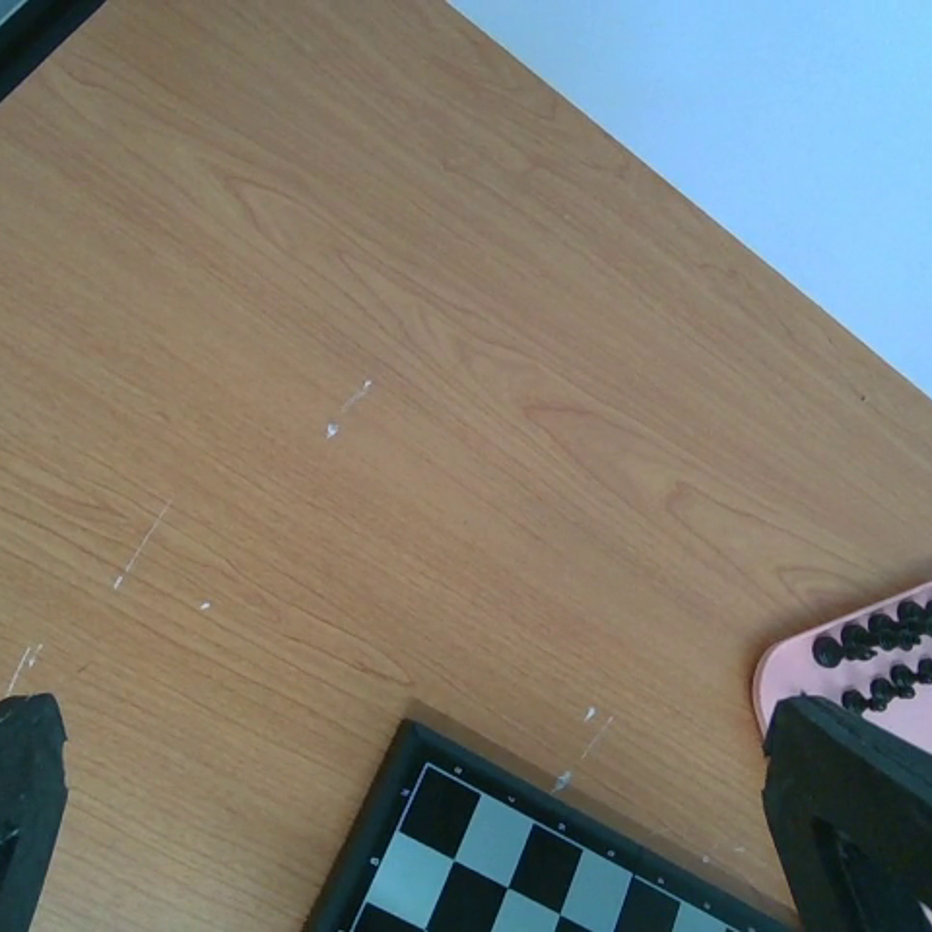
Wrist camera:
jaw tips to the black-and-grey checkered board near (466, 865) forward along the tool axis: 6.7 inches
TCP lateral offset to the black-and-grey checkered board near (466, 865): 1.0 inches right
